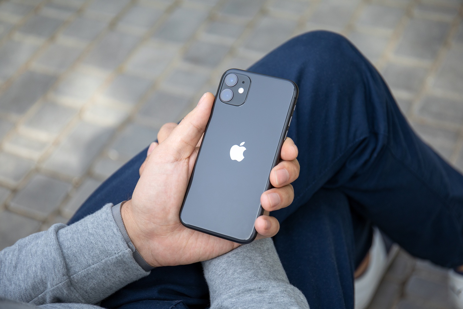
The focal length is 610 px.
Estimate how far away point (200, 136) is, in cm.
53.3
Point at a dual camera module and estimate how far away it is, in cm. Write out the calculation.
Location: (235, 89)
Edges: (228, 103), (242, 74)
Size in the image = √((242 - 228)² + (103 - 74)²) = 32 px
Real size ≈ 2.8 cm
Depth = focal length · real size / size in the image = 610 · 2.8 / 32 = 53.4 cm
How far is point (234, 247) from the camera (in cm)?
51.4
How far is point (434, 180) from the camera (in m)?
0.615
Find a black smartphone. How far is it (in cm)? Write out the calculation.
Location: (238, 155)
Edges: (212, 234), (265, 75)
Size in the image = √((265 - 212)² + (234 - 75)²) = 168 px
Real size ≈ 14.4 cm
Depth = focal length · real size / size in the image = 610 · 14.4 / 168 = 52.3 cm
